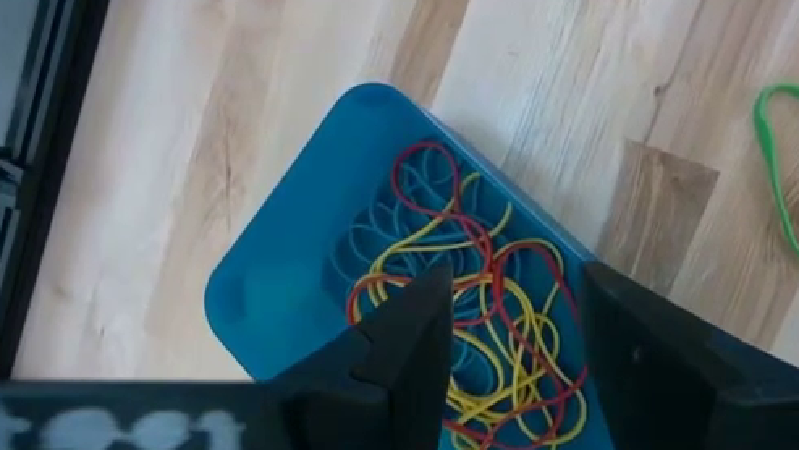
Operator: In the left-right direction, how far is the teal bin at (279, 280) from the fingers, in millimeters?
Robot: To line the gripper up with the teal bin at (279, 280), it needs to move 100 mm left.
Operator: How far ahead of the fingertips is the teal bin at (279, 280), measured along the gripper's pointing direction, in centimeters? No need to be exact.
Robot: The teal bin at (279, 280) lies ahead of the gripper tips, along the gripper axis, by 12 cm.
